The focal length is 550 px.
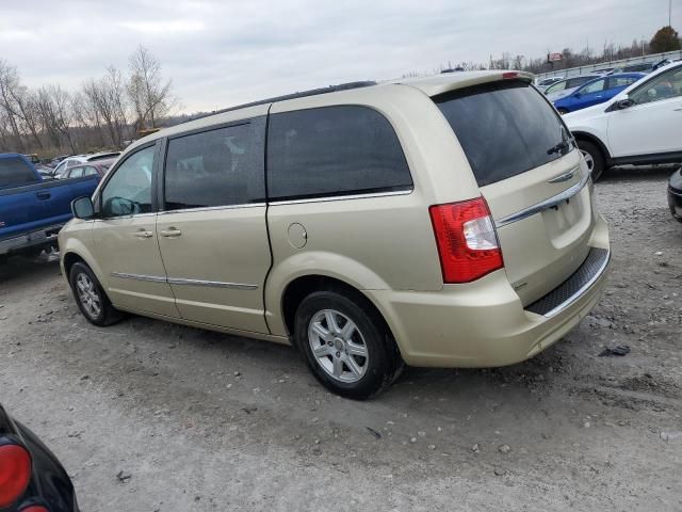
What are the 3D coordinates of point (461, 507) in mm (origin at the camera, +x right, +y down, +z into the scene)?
(550, 1142, 2496)

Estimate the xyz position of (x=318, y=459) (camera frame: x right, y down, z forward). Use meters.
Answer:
(-0.12, 1.11, 2.99)

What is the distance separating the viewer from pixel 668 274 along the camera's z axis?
4680mm

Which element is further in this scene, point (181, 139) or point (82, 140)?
point (82, 140)

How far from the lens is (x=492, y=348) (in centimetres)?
275

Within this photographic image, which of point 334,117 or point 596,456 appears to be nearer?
point 596,456

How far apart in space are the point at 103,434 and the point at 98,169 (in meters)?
12.9

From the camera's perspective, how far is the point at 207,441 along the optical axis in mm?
3299

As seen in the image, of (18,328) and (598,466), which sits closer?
(598,466)

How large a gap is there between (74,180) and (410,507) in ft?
25.2

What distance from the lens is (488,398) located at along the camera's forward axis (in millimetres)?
3316

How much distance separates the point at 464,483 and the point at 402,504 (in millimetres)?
326

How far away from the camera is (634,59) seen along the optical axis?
46812 mm

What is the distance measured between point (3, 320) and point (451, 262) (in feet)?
19.3

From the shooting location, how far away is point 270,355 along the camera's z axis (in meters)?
4.34

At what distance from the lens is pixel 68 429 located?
3.67m

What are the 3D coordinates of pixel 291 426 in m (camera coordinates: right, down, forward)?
(-0.30, 1.03, 3.34)

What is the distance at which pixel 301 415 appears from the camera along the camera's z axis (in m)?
3.43

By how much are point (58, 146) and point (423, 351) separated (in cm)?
6943

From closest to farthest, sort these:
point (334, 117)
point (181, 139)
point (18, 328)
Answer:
1. point (334, 117)
2. point (181, 139)
3. point (18, 328)

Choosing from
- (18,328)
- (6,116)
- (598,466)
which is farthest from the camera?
(6,116)

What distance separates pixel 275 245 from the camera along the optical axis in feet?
11.1

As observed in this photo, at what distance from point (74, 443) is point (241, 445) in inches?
45.4
